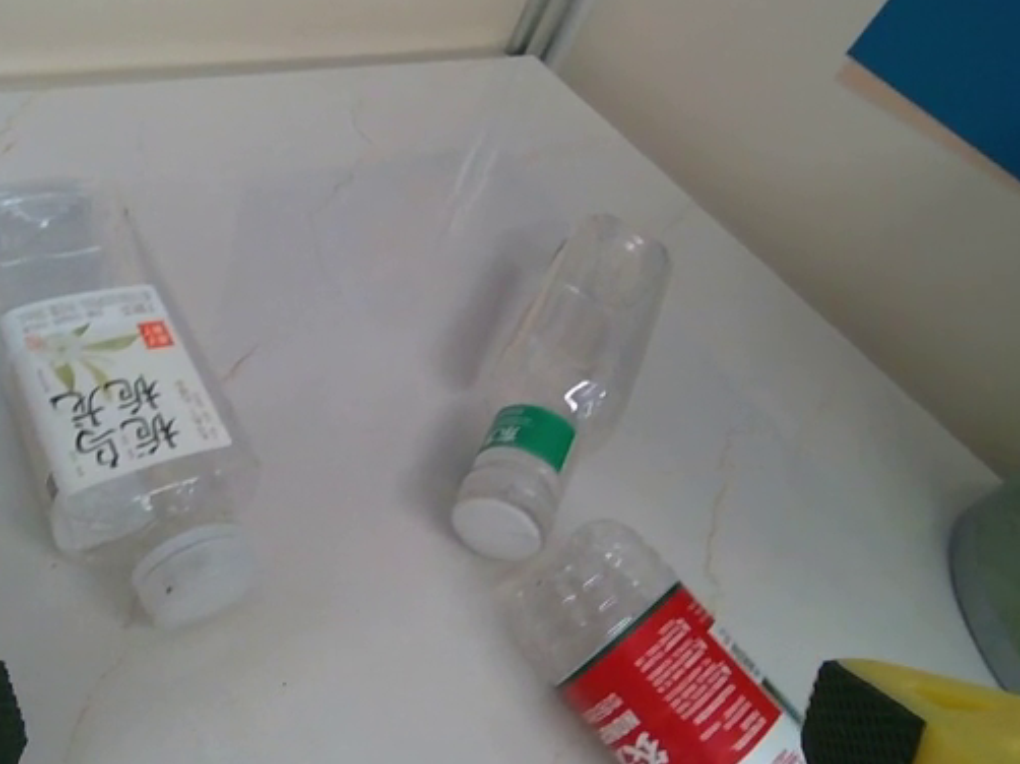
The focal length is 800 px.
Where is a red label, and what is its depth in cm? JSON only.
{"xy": [687, 702], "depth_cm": 26.8}
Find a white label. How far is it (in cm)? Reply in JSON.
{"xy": [118, 407], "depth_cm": 27.6}
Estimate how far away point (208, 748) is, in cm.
26.3
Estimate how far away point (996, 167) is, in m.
0.51
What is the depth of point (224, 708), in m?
0.27
